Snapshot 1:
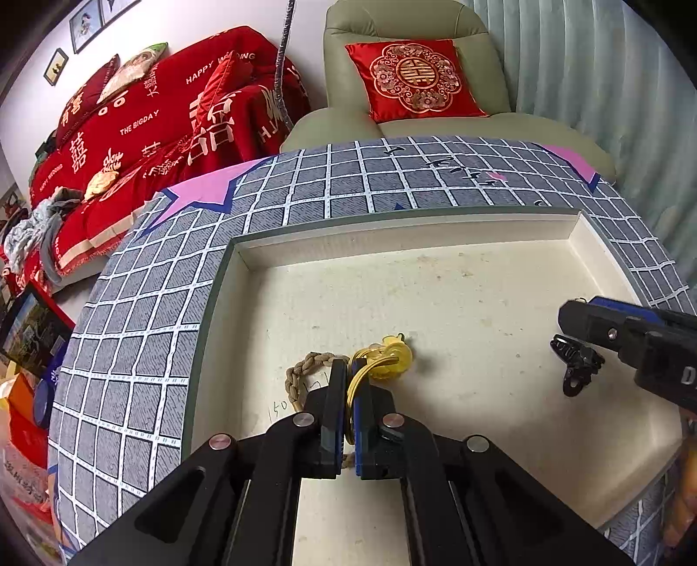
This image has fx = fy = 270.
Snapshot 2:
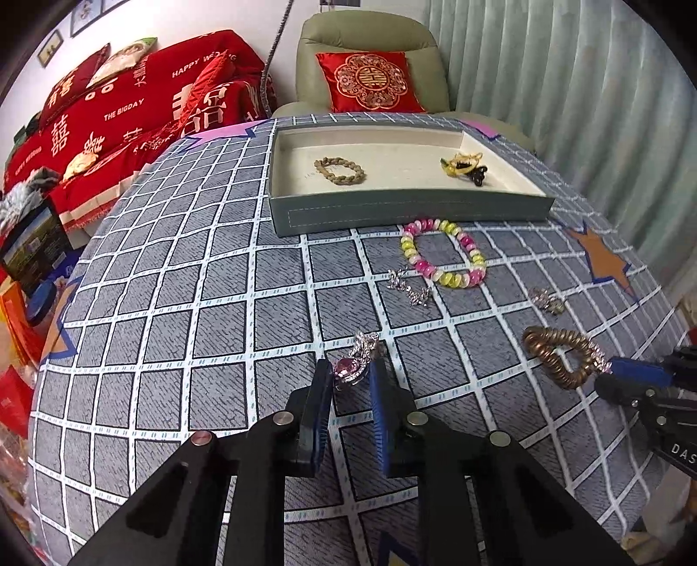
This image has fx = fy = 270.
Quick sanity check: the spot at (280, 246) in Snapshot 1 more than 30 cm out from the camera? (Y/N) N
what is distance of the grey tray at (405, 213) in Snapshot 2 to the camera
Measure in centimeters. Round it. 21 cm
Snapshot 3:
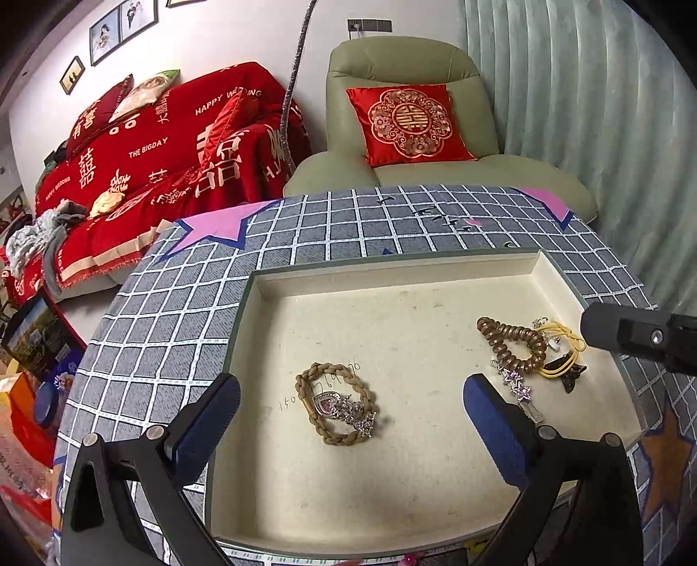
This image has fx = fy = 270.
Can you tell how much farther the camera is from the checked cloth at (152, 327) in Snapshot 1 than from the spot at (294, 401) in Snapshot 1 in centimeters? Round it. 5 cm
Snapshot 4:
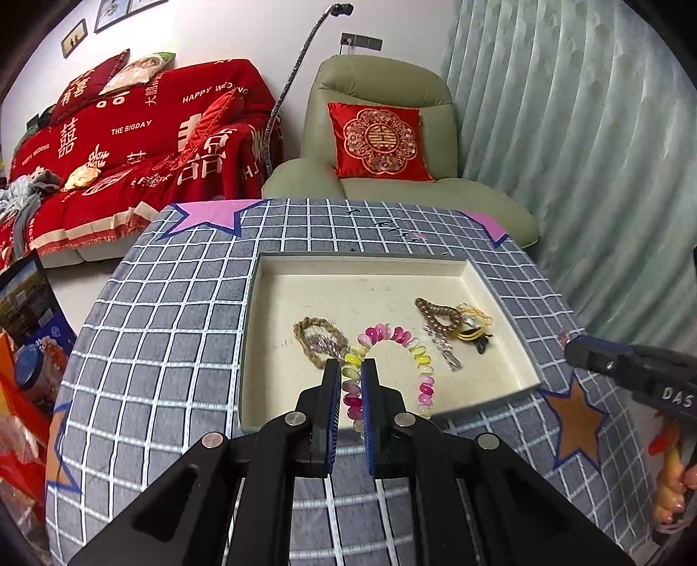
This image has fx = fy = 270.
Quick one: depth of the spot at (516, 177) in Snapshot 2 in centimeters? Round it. 27 cm
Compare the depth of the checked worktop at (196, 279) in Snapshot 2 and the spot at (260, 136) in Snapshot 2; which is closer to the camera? The checked worktop at (196, 279) in Snapshot 2
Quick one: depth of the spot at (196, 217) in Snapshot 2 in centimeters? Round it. 22 cm
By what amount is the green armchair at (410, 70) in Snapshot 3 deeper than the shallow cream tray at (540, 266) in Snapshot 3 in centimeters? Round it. 60 cm
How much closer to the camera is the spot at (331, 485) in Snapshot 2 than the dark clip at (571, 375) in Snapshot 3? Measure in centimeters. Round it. 5 cm
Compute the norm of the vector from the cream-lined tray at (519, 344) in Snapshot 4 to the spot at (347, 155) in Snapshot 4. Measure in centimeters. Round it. 93 cm
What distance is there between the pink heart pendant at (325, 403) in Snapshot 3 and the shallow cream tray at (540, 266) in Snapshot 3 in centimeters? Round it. 25 cm
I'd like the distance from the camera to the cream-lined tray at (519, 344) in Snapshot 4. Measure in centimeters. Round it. 26 cm
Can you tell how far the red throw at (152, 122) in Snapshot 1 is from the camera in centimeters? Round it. 90 cm
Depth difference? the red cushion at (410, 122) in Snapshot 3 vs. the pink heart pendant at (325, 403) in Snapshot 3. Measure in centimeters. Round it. 63 cm
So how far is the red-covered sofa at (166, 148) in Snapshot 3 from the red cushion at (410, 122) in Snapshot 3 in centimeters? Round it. 128 cm
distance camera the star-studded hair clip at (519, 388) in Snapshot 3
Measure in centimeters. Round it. 15 cm
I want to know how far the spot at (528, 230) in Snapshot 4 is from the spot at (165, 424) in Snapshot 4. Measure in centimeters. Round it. 108 cm
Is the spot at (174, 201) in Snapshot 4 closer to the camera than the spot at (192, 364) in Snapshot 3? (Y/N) N
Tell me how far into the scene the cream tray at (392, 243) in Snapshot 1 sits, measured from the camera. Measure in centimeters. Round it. 19 cm
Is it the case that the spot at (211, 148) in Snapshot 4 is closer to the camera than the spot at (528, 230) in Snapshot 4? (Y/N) Y
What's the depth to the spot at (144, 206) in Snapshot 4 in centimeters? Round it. 73 cm
